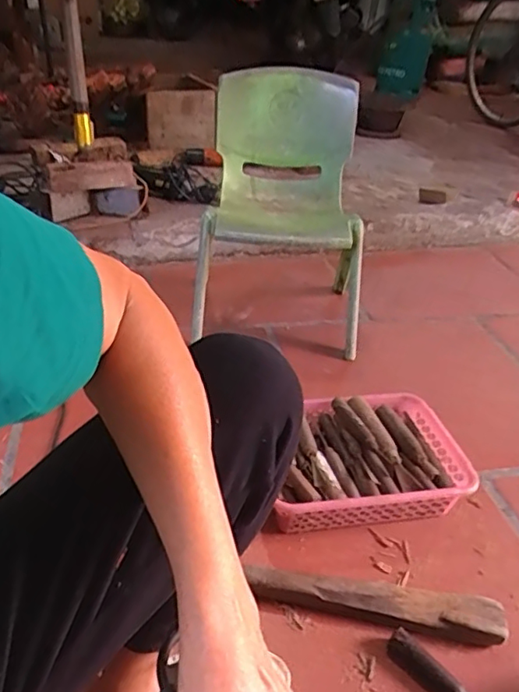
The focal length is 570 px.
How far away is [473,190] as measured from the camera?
2.241m

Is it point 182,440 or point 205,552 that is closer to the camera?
point 205,552

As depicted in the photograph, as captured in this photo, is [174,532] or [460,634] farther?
[460,634]

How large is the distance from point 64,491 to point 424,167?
220.9 centimetres

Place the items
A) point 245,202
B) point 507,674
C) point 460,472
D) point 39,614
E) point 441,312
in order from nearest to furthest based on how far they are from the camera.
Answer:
point 39,614 → point 507,674 → point 460,472 → point 245,202 → point 441,312

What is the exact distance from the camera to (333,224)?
3.860 ft

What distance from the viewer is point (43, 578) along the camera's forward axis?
0.393 metres

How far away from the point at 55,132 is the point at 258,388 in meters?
2.057

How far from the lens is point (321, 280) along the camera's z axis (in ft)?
5.103

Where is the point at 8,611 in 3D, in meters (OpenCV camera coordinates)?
(-0.178, 0.188, 0.387)

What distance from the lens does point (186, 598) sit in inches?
11.36

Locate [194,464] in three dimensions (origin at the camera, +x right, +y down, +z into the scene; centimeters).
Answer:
(-3.8, 6.9, 32.9)

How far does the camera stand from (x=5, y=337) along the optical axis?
0.264 metres

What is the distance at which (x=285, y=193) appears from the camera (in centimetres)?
128.5

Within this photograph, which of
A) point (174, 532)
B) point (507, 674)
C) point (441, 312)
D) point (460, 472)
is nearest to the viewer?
point (174, 532)

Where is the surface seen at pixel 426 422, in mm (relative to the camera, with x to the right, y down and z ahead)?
(277, 129, 962)

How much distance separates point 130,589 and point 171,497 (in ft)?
0.403

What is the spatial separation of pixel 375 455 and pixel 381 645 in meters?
0.273

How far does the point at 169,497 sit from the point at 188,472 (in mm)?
17

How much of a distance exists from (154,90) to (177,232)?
30.32 inches

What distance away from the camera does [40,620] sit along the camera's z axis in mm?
385

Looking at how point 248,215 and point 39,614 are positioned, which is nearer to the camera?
point 39,614

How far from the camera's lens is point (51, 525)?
404mm
